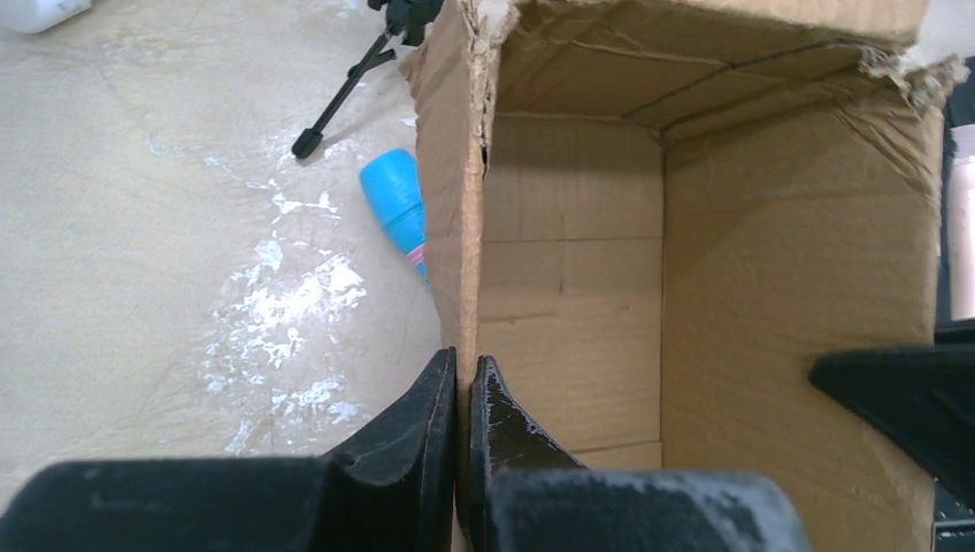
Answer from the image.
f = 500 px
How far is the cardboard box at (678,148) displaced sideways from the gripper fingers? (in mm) right 104
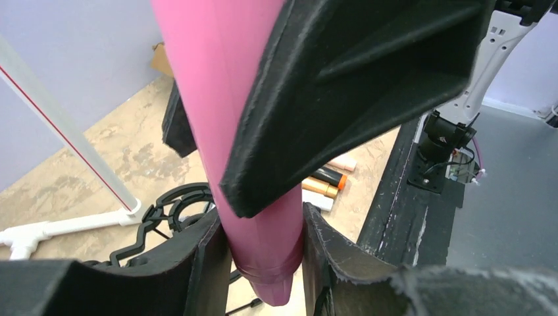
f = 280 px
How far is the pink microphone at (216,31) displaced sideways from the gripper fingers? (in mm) left 5
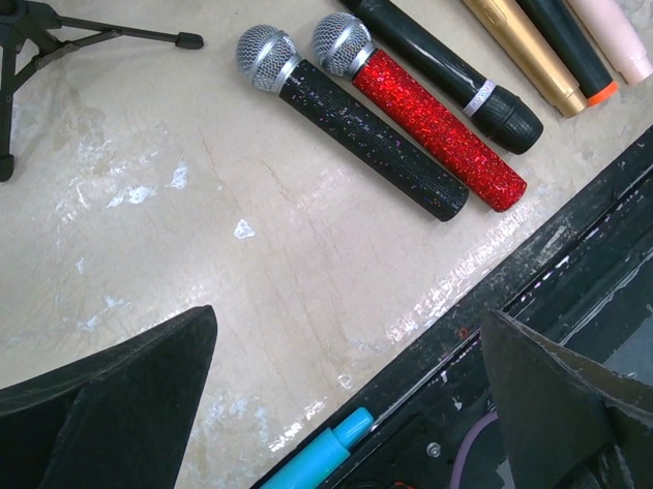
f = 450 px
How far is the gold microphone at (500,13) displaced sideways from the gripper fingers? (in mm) right 128
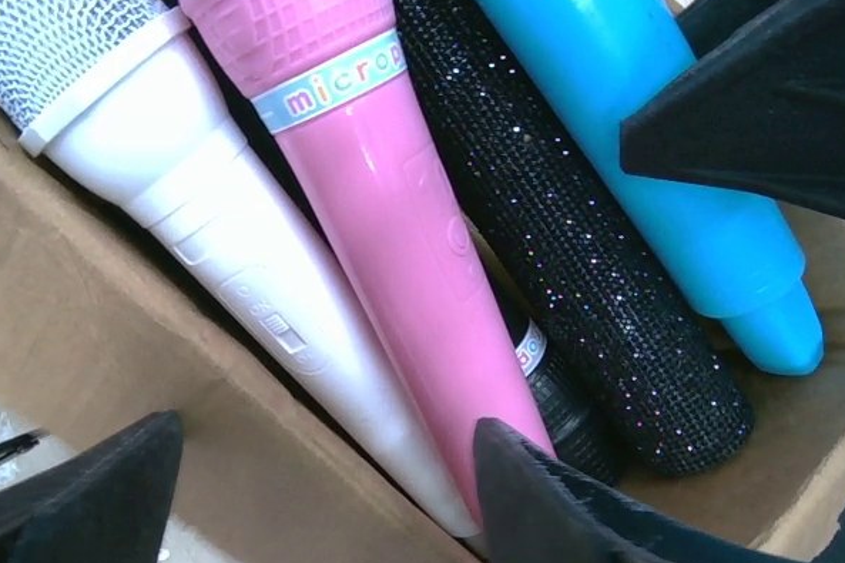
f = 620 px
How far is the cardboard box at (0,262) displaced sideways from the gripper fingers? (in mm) left 70
